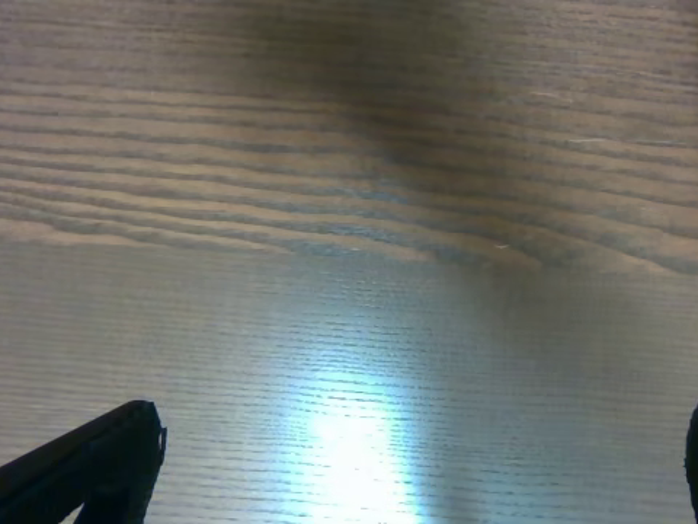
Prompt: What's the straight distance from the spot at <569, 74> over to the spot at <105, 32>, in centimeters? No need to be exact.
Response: 24 cm

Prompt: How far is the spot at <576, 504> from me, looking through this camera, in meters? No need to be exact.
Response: 0.27 m

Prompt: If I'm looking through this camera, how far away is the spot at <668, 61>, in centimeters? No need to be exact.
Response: 24 cm

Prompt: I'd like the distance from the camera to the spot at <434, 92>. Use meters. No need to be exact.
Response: 0.25 m

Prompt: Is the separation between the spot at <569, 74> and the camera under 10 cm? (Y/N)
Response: N

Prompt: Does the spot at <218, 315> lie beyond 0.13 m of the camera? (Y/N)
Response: Y

